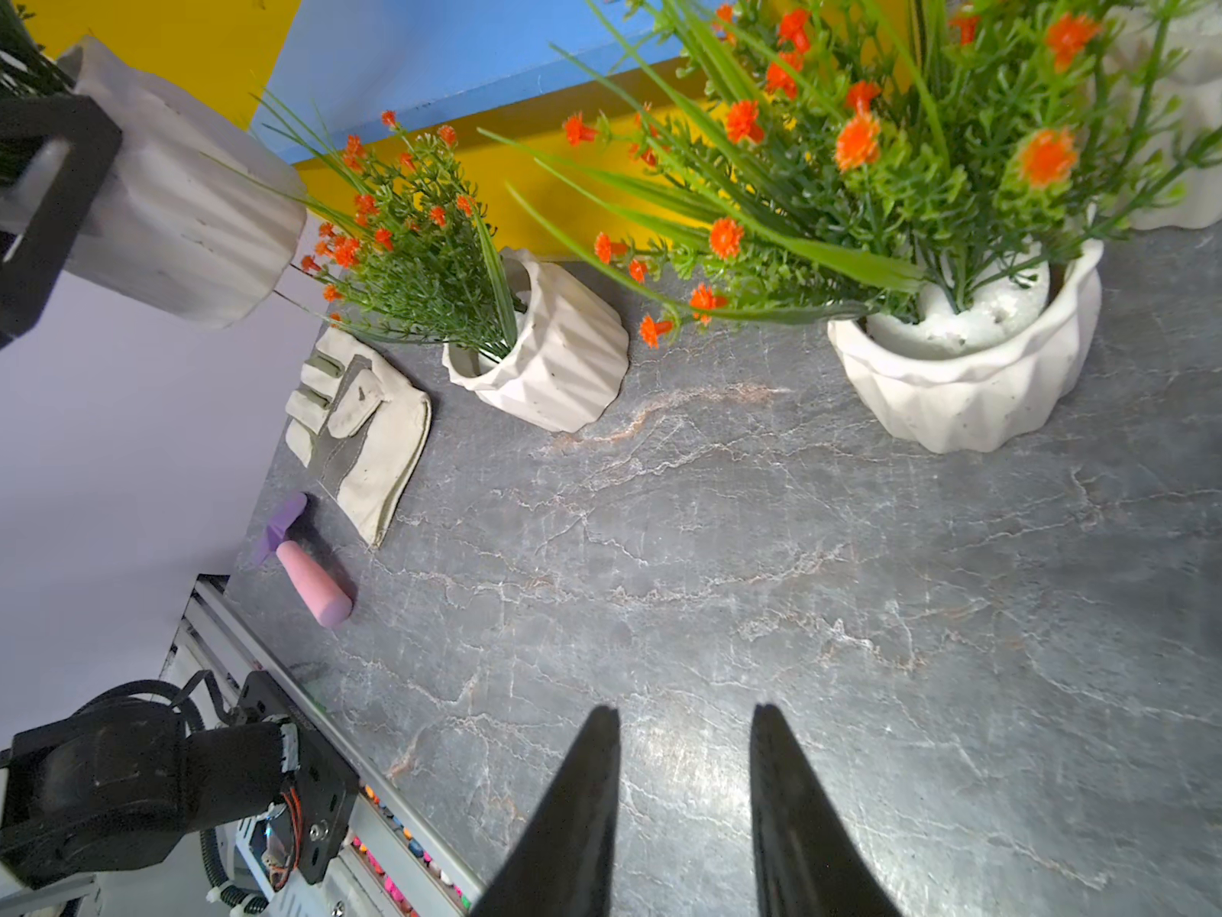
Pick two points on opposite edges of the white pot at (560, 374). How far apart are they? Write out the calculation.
Physical size ≈ 8.3 cm
Edge pixels: (506, 411), (583, 285)
Size in pixels = √((583 - 506)² + (411 - 285)²) = 148 px
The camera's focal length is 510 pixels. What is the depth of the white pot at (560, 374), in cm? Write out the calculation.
Distance from the camera = focal length · physical size / size in pixels = 510 · 8.3 / 148 = 28.6 cm
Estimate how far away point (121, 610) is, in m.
0.544
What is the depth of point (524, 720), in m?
0.310
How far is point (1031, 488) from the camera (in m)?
0.209
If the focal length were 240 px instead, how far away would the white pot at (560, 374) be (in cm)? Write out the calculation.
Distance from the camera = focal length · physical size / size in pixels = 240 · 8.3 / 148 = 13.5 cm
